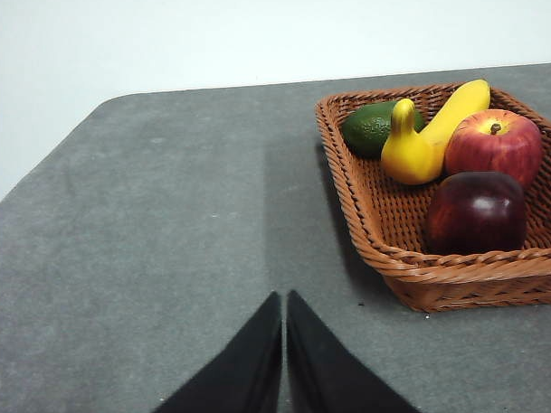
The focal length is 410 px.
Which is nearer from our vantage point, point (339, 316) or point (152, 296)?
point (339, 316)

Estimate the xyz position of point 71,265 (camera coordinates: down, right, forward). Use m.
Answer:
(0.047, -0.162, 0.332)

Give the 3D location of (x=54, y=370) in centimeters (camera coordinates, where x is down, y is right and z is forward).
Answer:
(9.8, -13.2, 25.1)

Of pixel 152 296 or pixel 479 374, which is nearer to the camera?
pixel 479 374

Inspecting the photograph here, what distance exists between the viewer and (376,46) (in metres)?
0.681

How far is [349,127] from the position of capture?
0.415 meters

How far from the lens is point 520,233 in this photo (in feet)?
0.831

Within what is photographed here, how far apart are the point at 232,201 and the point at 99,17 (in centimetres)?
44.1

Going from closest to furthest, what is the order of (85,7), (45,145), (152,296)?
(152,296) < (85,7) < (45,145)

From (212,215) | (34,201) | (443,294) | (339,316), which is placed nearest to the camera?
(443,294)

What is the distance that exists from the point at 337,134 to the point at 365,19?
1.224 ft

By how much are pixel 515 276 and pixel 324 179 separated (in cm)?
23.1

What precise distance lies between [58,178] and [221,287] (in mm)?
274

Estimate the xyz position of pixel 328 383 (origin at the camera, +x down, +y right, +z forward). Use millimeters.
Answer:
(32, 10, 75)

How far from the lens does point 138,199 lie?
41.2 cm

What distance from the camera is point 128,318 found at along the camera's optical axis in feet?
0.921

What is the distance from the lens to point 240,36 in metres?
0.663

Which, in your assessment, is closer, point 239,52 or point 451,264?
point 451,264

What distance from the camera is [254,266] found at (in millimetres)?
315

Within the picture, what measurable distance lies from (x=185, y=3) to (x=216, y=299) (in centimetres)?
52.2

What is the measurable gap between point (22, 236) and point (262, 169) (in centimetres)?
23.4

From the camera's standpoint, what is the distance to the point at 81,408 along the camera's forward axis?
229 mm

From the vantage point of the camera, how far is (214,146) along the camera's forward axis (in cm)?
50.7
